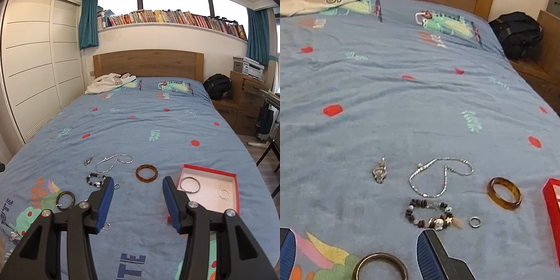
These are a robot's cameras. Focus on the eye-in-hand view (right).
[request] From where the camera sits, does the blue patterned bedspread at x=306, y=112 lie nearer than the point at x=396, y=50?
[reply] yep
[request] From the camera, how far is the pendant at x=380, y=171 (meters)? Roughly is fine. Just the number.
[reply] 0.46
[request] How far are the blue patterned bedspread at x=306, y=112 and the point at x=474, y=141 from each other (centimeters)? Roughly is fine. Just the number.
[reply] 38
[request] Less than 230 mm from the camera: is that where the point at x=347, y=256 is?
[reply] nope
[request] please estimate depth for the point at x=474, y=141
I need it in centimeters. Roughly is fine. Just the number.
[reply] 63
